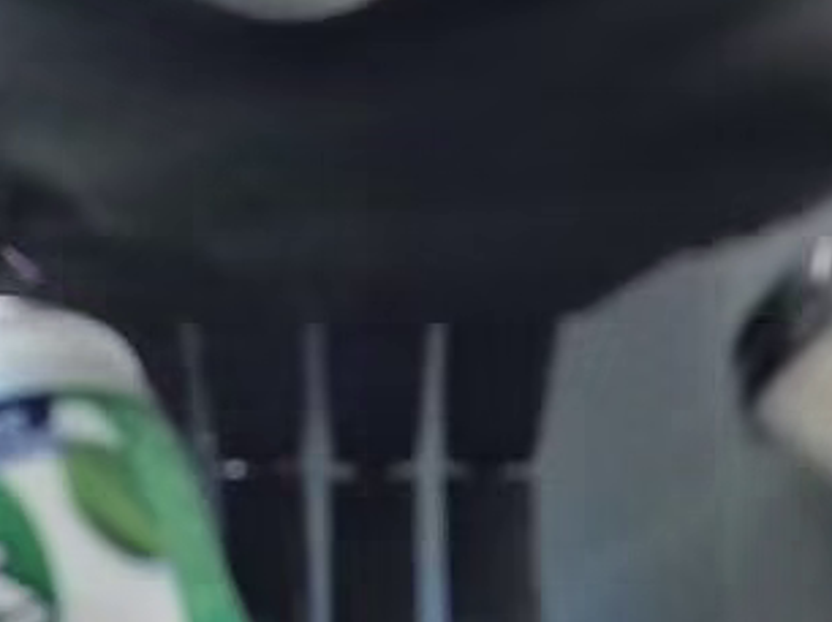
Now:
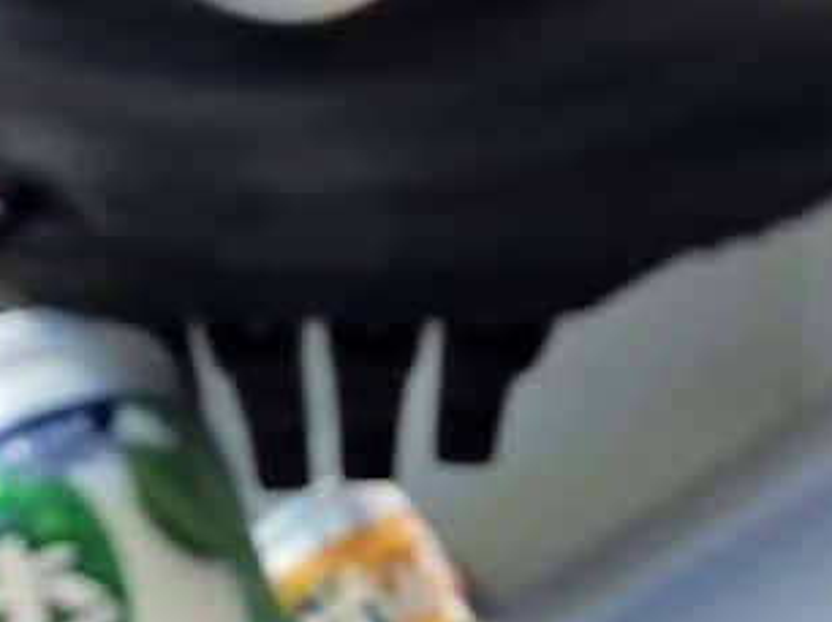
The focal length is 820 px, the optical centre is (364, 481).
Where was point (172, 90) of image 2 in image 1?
on the gripper
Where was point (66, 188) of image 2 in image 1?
on the gripper
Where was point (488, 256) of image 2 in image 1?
on the gripper
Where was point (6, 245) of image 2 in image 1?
on the gripper
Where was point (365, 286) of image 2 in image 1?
on the gripper
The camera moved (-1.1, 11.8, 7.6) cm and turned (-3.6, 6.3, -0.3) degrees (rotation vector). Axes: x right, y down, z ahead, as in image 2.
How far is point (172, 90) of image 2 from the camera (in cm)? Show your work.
Same point in image 1: it moves with the camera, so can't triangulate
Depth: about 5.1 cm
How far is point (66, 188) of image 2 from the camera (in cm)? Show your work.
Same point in image 1: it moves with the camera, so can't triangulate
Depth: about 6.2 cm
